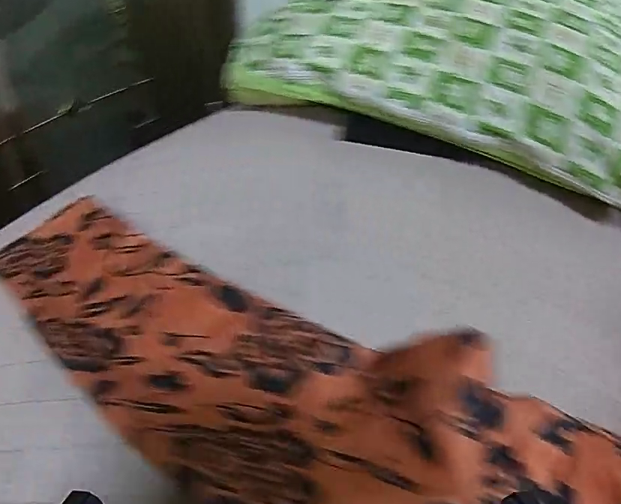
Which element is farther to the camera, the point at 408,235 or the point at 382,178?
the point at 382,178

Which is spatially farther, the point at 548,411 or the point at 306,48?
the point at 306,48

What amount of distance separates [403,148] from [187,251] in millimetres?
268

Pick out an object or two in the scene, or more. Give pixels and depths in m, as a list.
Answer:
- pale quilted bed [338,238]: 0.369 m
- orange floral garment [301,448]: 0.181 m
- green checked pillow [466,73]: 0.430 m

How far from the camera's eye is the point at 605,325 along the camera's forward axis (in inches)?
12.17

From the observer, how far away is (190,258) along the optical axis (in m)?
0.346

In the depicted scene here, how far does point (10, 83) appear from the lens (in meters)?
0.634

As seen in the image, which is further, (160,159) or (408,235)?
(160,159)

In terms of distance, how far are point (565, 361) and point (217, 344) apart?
23.2 cm

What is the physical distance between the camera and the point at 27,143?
70.5cm

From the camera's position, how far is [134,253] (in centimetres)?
34.1

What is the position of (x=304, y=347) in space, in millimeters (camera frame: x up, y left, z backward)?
(-56, 4, -268)

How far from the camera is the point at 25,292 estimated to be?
0.302 meters

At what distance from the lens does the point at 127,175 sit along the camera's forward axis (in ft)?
1.554

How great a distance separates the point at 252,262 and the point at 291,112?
0.296 m

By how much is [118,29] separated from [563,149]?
0.769m

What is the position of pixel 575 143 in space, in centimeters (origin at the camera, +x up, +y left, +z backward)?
(11.7, -24.9, -38.3)

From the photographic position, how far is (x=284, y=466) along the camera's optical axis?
0.541 ft
